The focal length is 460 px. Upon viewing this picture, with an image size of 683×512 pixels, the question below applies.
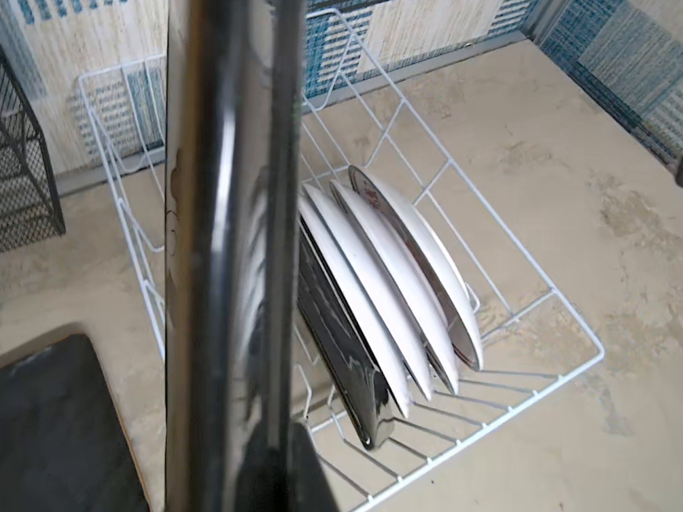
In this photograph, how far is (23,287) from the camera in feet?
1.441

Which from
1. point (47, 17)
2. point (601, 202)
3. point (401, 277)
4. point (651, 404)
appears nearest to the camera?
point (401, 277)

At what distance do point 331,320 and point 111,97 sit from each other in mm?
376

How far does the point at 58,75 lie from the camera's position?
41.3cm

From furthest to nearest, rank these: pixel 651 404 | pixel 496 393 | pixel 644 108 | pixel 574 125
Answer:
pixel 644 108
pixel 574 125
pixel 651 404
pixel 496 393

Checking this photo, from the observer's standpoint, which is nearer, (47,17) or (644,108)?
(47,17)

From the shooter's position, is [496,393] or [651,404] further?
[651,404]

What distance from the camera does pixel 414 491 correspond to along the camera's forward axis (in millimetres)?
460

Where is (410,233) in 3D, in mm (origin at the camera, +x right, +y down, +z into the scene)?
(46, -18, 353)

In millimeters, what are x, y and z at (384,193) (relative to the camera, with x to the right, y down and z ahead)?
(30, -48, 368)

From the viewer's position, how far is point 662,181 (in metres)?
0.703

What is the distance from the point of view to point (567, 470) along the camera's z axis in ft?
1.655

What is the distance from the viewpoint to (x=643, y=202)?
0.678 meters

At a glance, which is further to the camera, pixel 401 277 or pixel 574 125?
pixel 574 125

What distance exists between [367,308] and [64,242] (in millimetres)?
360

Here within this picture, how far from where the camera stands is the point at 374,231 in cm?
34.9

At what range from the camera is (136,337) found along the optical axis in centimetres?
44.9

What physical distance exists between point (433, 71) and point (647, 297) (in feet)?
1.252

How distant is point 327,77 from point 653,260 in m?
0.460

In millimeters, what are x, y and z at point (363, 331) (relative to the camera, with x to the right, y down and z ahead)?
(10, 44, 318)

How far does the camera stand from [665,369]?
577 mm

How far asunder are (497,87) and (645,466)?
1.545 feet

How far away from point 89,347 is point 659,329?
612mm
